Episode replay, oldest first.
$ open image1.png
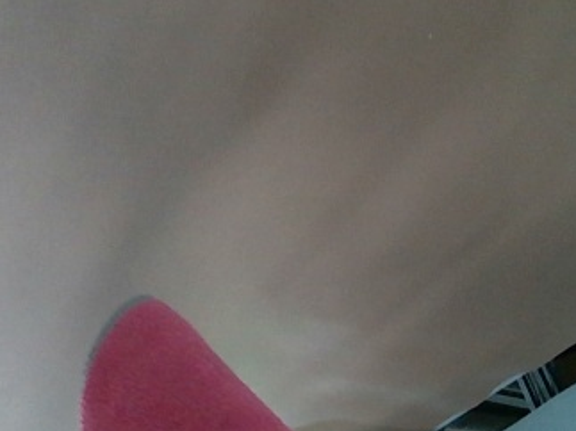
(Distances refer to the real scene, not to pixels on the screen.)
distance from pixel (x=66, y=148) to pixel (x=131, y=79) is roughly 7.4 cm
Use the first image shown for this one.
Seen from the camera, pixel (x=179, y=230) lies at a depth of 57.3 cm.
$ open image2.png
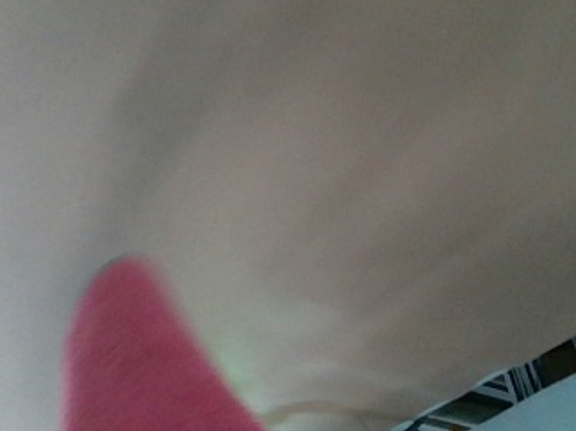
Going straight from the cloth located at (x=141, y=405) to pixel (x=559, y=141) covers 47.6 cm.
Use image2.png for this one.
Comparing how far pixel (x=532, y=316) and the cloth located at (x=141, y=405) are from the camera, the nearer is the cloth located at (x=141, y=405).
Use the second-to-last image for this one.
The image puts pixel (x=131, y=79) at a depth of 46.0 cm.
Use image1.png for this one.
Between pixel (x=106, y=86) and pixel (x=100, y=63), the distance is 1.8 cm.
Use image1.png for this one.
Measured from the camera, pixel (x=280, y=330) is 71.0 cm away.
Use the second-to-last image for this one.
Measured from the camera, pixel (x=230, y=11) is 44.2 cm away.
